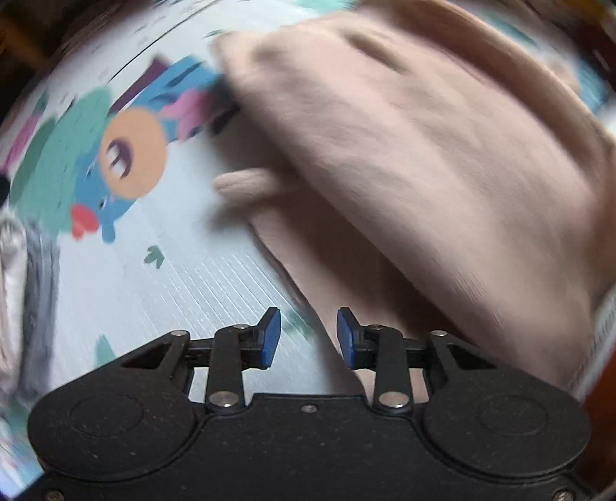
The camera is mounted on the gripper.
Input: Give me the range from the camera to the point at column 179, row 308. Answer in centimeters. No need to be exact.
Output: About 23 cm
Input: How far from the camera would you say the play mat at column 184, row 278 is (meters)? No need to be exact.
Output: About 0.23 m
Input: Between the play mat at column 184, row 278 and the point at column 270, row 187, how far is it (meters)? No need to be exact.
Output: About 0.11 m
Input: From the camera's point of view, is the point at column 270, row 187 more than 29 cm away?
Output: No
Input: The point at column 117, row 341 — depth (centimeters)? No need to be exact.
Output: About 23 cm
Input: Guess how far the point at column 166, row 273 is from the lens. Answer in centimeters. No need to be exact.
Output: About 24 cm
